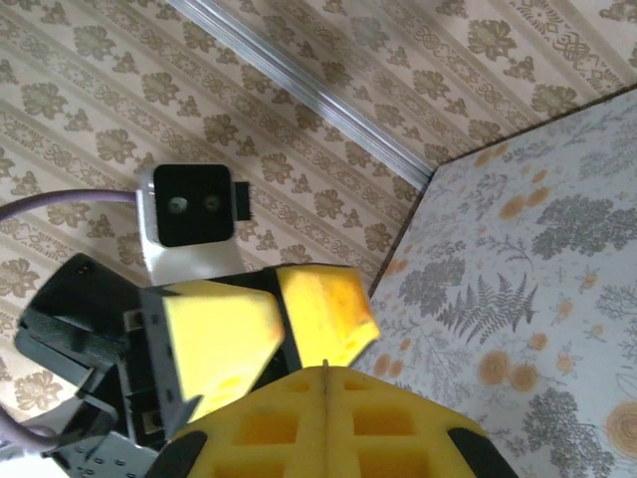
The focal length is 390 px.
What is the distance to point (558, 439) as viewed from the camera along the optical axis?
1.063ft

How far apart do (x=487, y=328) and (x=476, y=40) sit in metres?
0.400

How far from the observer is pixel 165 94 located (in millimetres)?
755

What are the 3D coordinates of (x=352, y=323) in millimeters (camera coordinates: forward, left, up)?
(148, -12, -32)

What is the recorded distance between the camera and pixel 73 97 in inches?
27.72

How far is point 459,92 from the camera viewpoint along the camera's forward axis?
65.3 centimetres

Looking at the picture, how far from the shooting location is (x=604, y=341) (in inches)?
13.29

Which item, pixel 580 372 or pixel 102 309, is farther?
pixel 580 372

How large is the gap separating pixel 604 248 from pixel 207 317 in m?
0.417

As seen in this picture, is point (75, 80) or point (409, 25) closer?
point (409, 25)

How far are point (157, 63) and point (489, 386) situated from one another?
0.787 meters

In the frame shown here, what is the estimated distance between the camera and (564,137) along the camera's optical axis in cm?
53.6

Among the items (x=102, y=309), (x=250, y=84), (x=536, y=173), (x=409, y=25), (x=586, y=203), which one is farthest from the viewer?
(x=250, y=84)

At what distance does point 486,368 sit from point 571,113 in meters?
0.400

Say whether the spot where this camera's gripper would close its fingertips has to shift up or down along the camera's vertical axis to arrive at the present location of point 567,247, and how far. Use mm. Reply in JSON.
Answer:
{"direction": "up", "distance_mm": 26}

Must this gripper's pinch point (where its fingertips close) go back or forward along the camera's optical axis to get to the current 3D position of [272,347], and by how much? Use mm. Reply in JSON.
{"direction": "forward", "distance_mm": 27}

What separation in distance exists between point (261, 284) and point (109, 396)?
13.6 cm

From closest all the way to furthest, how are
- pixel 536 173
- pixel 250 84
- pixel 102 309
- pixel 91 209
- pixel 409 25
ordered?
1. pixel 102 309
2. pixel 536 173
3. pixel 409 25
4. pixel 91 209
5. pixel 250 84

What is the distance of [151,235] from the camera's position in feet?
0.629

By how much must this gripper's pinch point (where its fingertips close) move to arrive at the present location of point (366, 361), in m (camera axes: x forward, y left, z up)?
(0.561, -0.075, -0.172)

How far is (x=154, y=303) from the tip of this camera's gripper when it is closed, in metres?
0.077

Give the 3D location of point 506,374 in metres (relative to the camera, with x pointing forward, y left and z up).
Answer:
(0.404, -0.194, -0.143)

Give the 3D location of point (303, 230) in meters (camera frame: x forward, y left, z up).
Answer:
(0.825, 0.039, 0.017)

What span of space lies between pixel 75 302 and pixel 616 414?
1.287 feet

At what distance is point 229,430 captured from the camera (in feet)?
0.213

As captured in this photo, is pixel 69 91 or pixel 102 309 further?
pixel 69 91

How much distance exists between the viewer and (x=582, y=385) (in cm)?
33.2
